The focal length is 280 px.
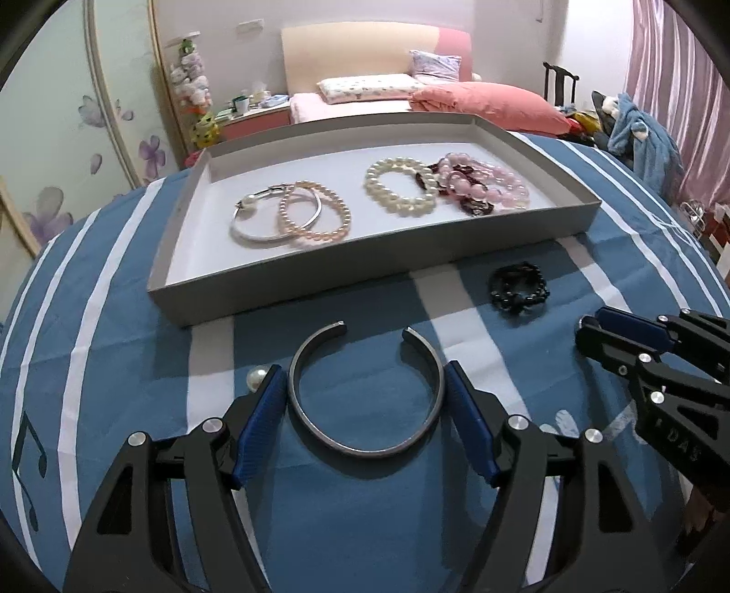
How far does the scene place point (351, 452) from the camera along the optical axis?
0.098 meters

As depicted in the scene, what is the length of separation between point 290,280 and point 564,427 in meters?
0.153

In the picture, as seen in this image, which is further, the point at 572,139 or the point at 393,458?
the point at 572,139

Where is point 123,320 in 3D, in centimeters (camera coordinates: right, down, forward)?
(-16.5, 1.7, 14.0)

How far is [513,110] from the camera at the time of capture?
88.8 cm

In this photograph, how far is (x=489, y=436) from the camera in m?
0.068

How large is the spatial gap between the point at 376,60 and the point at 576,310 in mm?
2163

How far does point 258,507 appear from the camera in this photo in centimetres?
8.4

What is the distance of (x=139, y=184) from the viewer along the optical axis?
101.7cm

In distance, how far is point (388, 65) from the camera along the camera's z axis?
5.003ft

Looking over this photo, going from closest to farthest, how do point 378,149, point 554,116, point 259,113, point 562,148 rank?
1. point 378,149
2. point 562,148
3. point 554,116
4. point 259,113

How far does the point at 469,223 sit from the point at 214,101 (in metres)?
2.172

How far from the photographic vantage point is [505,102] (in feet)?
2.908

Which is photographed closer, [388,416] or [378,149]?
[388,416]

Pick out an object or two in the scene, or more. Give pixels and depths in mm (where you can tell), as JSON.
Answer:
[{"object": "loose pearl", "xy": [257, 377]}, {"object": "white pearl bracelet", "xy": [402, 192]}, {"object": "grey tray", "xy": [365, 274], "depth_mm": 147}, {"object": "cuff", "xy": [365, 449], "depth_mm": 101}, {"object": "striped tablecloth", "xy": [137, 365], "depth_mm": 121}]

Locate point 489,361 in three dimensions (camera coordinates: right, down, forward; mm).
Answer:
(60, 32, 123)

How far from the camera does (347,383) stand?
12.0cm

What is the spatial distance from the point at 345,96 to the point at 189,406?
1737 millimetres
